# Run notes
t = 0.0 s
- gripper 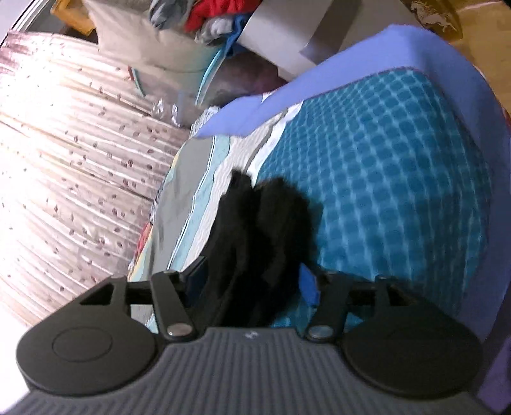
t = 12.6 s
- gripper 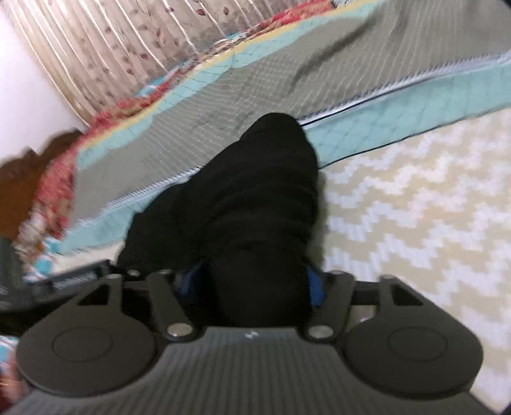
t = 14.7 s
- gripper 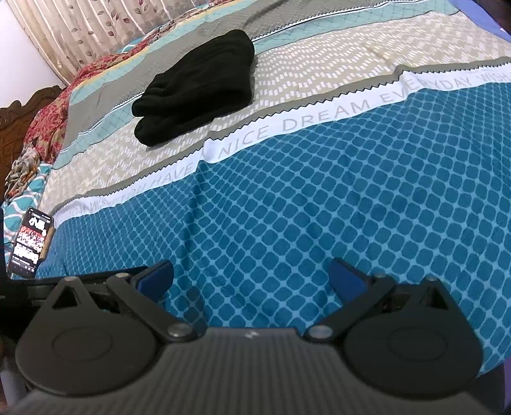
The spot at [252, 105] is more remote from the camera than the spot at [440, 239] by 0.16m.
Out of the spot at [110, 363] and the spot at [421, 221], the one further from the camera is the spot at [421, 221].
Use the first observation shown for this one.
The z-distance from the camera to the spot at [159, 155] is 1.38m.
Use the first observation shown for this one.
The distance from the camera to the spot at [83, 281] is 1.24m.
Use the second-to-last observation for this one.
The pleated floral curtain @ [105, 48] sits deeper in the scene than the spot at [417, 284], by 0.68m.
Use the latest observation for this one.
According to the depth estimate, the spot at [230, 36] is 0.32m from the camera.
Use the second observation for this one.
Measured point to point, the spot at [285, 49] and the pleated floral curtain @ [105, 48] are 1.01m apart.
